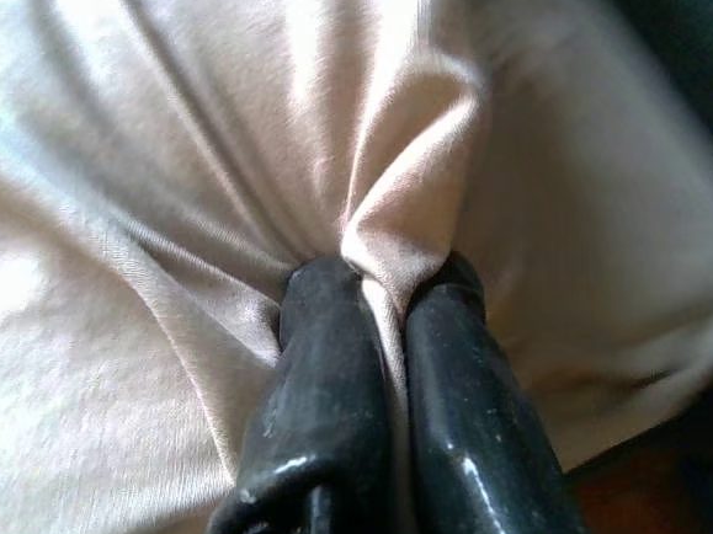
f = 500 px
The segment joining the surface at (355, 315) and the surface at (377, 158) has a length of 3 cm.
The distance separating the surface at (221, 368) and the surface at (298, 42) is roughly 6 cm.
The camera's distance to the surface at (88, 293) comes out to 8 cm.
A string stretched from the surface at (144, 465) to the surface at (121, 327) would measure 2 cm.
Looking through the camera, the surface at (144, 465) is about 8 cm away.
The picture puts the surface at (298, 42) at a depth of 8 cm.
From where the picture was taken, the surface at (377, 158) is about 8 cm away.
